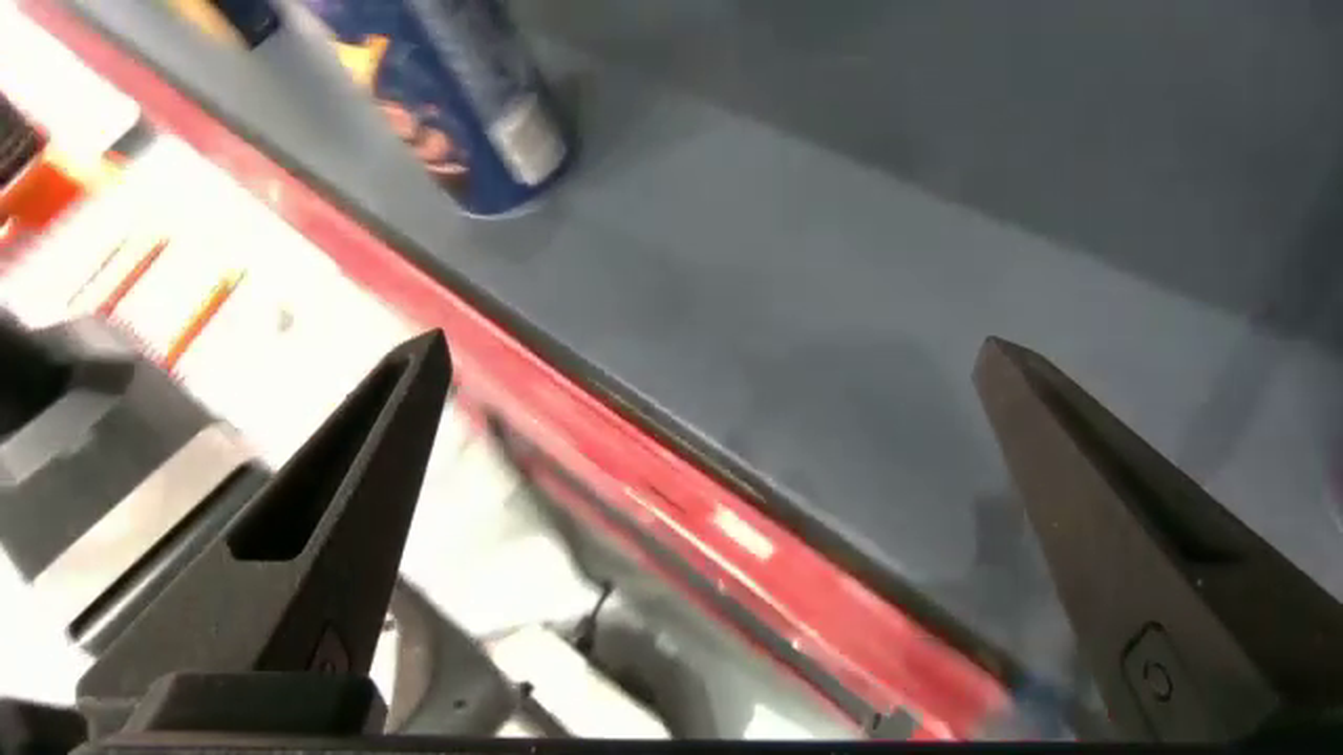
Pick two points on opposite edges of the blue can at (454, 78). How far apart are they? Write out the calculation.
Real size ≈ 6.1 cm
Edges: (388, 119), (518, 39)
Apparent size = sqrt((518 - 388)^2 + (119 - 39)^2) = 153 px
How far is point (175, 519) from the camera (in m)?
0.450
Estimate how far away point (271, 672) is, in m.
0.063
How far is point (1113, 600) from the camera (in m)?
0.085
